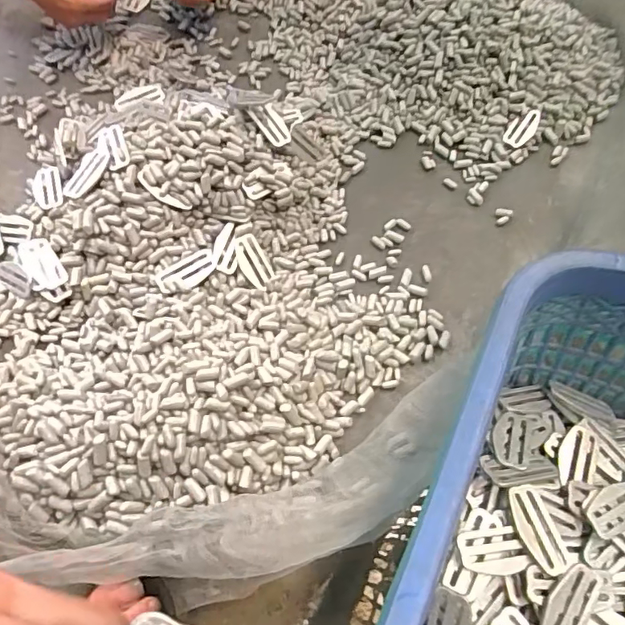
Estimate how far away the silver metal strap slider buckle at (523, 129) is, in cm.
63.7
